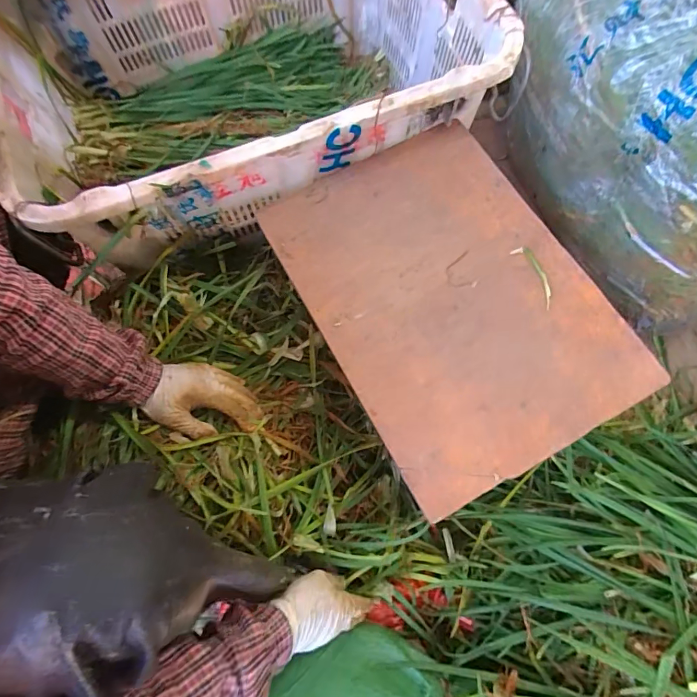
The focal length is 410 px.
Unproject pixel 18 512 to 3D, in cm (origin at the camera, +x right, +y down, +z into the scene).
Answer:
(-20.4, 10.1, 25.4)

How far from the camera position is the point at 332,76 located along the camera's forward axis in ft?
2.898

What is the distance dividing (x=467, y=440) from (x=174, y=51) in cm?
85.2

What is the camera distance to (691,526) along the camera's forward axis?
1.538 feet

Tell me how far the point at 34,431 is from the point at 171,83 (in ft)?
2.189

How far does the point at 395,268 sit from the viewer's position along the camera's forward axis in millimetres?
527

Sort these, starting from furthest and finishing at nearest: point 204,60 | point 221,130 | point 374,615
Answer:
point 204,60 → point 221,130 → point 374,615

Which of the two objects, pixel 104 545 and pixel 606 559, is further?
pixel 606 559

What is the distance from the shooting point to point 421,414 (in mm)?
465

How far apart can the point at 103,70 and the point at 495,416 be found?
88.1 centimetres

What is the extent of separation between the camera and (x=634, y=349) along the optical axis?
48.5 centimetres

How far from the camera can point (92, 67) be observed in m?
0.726

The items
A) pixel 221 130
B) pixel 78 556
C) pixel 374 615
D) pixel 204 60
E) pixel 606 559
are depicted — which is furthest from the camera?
pixel 204 60

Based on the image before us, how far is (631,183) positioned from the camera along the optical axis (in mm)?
548

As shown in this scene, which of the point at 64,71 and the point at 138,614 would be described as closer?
the point at 138,614

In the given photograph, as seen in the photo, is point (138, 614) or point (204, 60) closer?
point (138, 614)

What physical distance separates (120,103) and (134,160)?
0.159 m

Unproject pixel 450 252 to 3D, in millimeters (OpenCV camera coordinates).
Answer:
(133, -126, 536)

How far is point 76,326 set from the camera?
42.5cm

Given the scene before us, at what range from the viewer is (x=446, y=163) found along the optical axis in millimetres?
584

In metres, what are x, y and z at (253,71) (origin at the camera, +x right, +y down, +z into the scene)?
(-0.184, -0.533, 0.789)

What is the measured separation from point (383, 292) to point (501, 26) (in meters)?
0.411

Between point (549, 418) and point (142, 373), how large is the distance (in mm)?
476
